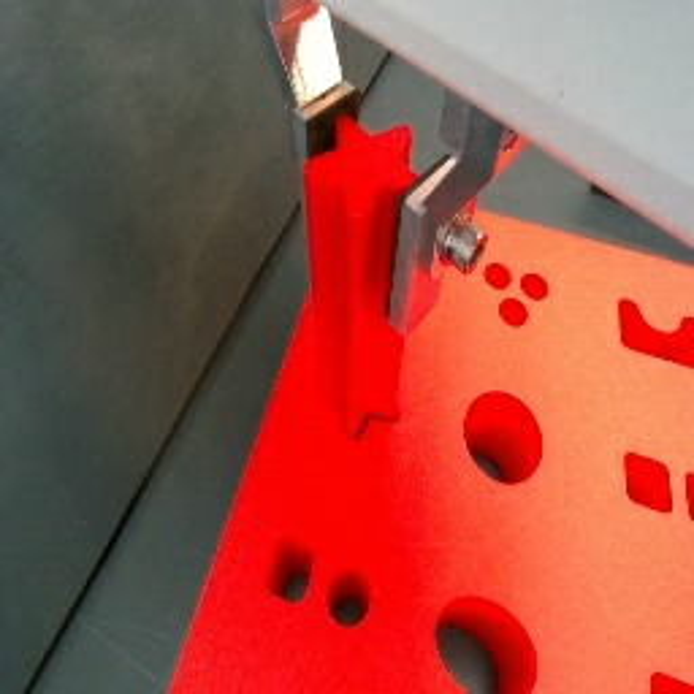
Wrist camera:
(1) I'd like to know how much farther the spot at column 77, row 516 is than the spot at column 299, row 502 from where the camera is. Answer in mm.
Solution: 29 mm
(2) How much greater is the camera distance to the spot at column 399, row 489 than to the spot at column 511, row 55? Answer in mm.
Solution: 118 mm
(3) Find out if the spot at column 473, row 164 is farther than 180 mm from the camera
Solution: no
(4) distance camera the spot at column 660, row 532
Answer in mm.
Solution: 175 mm
